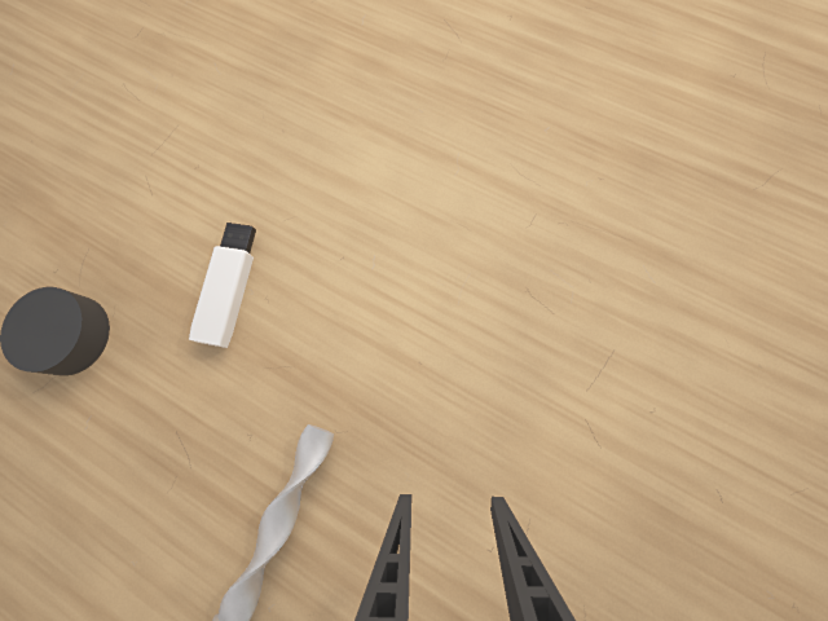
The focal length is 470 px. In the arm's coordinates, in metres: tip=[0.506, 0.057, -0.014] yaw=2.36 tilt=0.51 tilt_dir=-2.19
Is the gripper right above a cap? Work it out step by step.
Cap: pixel (54, 331)
Spot straight below the gripper: (453, 479)
Gap right in the picture: about -0.159 m
Gap up in the picture: about 0.052 m
Picture right, in the arm's axes = (cos(yaw), sin(yaw)) = (cos(2.36), sin(2.36)) = (-0.710, 0.704)
Picture up, in the arm's axes = (-sin(yaw), cos(yaw)) = (-0.704, -0.710)
Move = gap right * picture right + gap up * picture up = -0.159 * (-0.710, 0.704) + 0.052 * (-0.704, -0.710) = (0.076, -0.149) m
Target = tip + move = (0.506, 0.057) + (0.076, -0.149) = (0.582, -0.092) m
Distance to move = sqrt(0.076^2 + (-0.149)^2) = 0.167 m
Lined up (within 0.02 m)? 0.167 >= 0.02, so no
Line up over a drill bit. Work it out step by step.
Drill bit: pixel (276, 527)
Spot straight below the gripper: (453, 479)
Gap right in the picture: about -0.064 m
Gap up in the picture: about -0.018 m
Picture right, in the arm's axes = (cos(yaw), sin(yaw)) = (cos(2.36), sin(2.36)) = (-0.710, 0.704)
Picture up, in the arm's axes = (-sin(yaw), cos(yaw)) = (-0.704, -0.710)
Move = gap right * picture right + gap up * picture up = -0.064 * (-0.710, 0.704) + (-0.018) * (-0.704, -0.710) = (0.058, -0.032) m
Target = tip + move = (0.506, 0.057) + (0.058, -0.032) = (0.564, 0.025) m
Distance to move = sqrt(0.058^2 + (-0.032)^2) = 0.066 m
Lined up before moving (within 0.02 m)? 0.066 >= 0.02, so no
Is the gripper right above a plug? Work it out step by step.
Plug: pixel (224, 287)
Spot straight below the gripper: (453, 479)
Gap right in the picture: about -0.093 m
Gap up in the picture: about 0.072 m
Picture right, in the arm's axes = (cos(yaw), sin(yaw)) = (cos(2.36), sin(2.36)) = (-0.710, 0.704)
Picture up, in the arm's axes = (-sin(yaw), cos(yaw)) = (-0.704, -0.710)
Move = gap right * picture right + gap up * picture up = -0.093 * (-0.710, 0.704) + 0.072 * (-0.704, -0.710) = (0.015, -0.117) m
Target = tip + move = (0.506, 0.057) + (0.015, -0.117) = (0.521, -0.060) m
Distance to move = sqrt(0.015^2 + (-0.117)^2) = 0.118 m
Lined up (within 0.02 m)? 0.118 >= 0.02, so no
